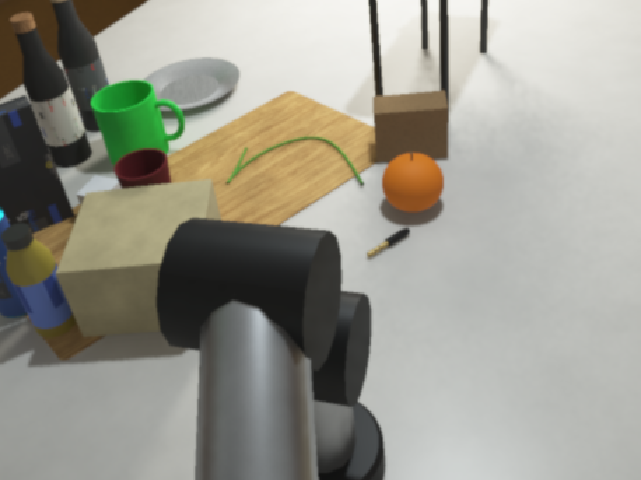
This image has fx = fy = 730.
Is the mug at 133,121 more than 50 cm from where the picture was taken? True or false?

True

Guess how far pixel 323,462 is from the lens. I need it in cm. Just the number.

59.5

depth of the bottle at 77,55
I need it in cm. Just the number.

105.2

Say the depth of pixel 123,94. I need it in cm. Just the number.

105.2

